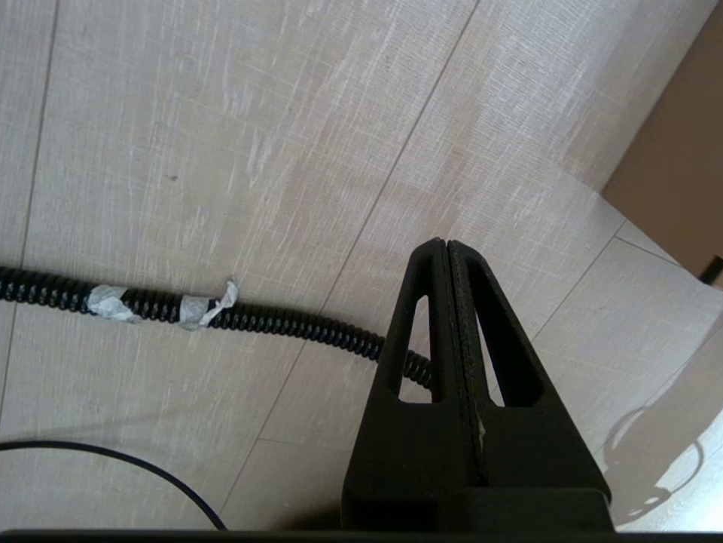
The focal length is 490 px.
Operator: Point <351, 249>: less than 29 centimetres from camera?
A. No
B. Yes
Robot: A
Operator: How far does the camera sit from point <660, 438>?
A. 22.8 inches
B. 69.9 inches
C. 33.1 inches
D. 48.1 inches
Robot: A
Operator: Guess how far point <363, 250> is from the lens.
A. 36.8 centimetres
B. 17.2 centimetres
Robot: A
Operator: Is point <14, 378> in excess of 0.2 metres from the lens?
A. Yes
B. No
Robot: A
